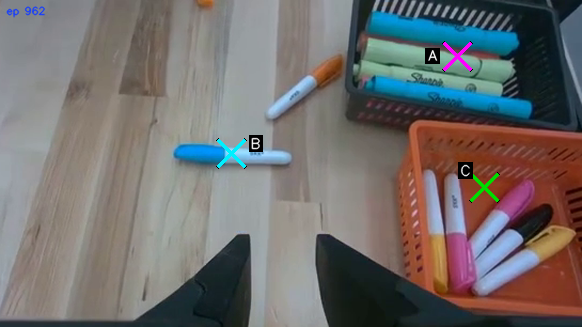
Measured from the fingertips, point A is 26.1 centimeters away.
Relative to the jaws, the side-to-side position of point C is 16.8 centimeters right.
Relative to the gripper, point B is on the left.
